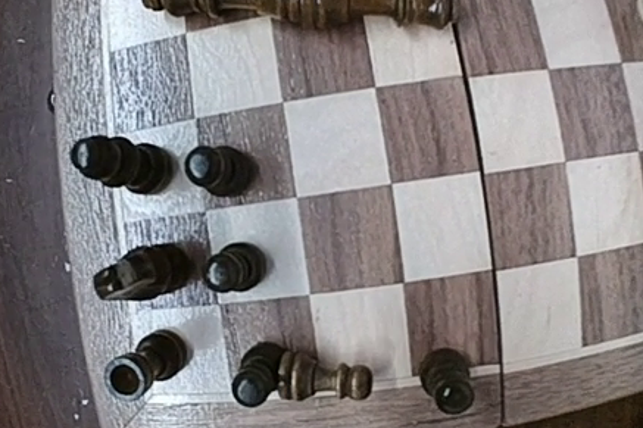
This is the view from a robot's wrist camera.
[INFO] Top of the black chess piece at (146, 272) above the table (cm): 6.3
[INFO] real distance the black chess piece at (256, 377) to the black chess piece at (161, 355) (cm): 3.5
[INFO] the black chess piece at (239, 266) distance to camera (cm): 13.4
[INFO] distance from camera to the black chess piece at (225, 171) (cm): 14.6
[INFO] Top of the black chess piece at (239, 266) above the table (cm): 5.1
